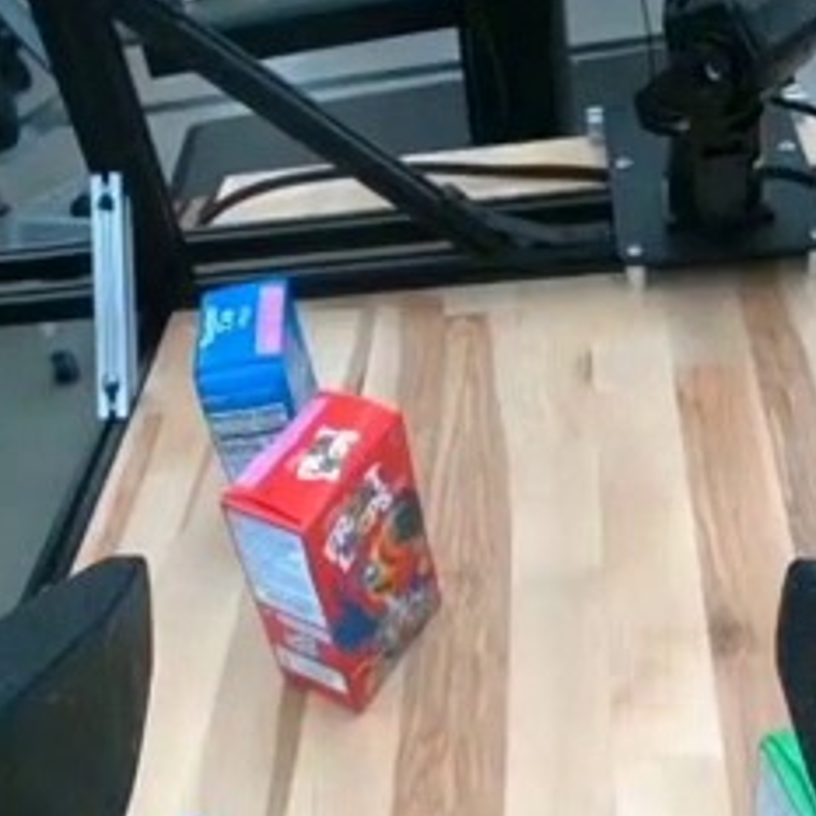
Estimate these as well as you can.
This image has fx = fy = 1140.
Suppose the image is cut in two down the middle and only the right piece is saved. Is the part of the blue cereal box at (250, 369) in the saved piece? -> No
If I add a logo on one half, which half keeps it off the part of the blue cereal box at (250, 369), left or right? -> Right
